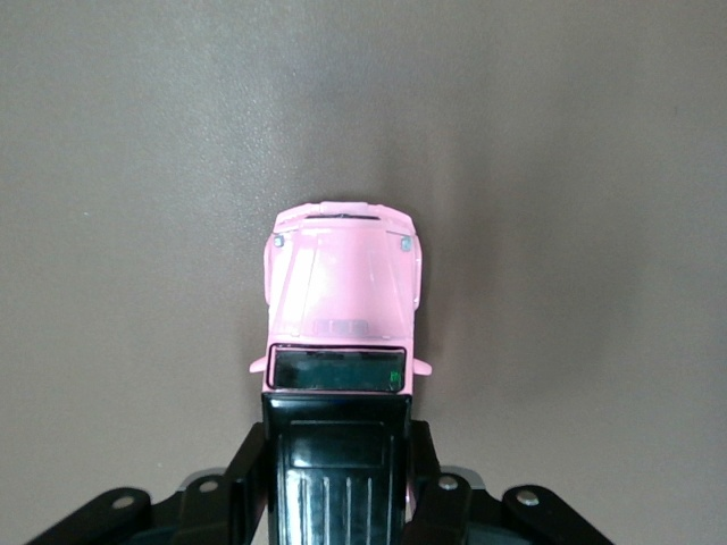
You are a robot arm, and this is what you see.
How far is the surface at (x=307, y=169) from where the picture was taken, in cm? Roughly 15.5cm
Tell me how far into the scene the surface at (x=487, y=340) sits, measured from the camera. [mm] Roughly 170mm
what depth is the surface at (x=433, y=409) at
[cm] Roughly 17.7cm
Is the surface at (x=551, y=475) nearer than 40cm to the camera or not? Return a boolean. True
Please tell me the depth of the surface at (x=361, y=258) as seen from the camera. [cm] Roughly 13.7cm
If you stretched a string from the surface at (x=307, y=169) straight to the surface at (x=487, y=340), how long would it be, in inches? Roughly 3.7in
